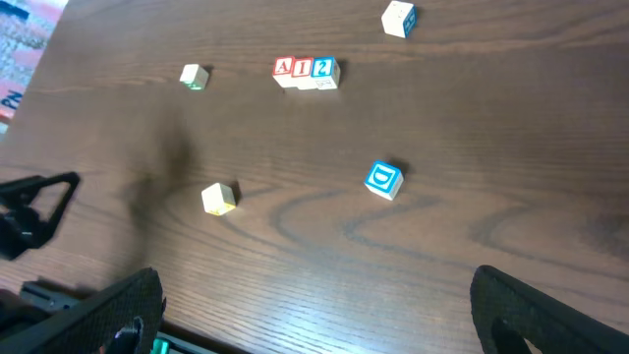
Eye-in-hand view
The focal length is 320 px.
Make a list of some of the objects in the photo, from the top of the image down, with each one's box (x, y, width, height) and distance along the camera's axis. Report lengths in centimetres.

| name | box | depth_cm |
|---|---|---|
| small letter cube | [381, 1, 36, 37] | 39.3 |
| small letter cube | [272, 56, 24, 32] | 44.3 |
| small letter cube | [312, 57, 28, 32] | 41.1 |
| small letter cube | [292, 57, 24, 32] | 42.7 |
| small letter cube | [180, 64, 28, 26] | 51.5 |
| small letter cube | [365, 161, 39, 40] | 33.8 |
| small letter cube | [201, 183, 35, 32] | 41.7 |

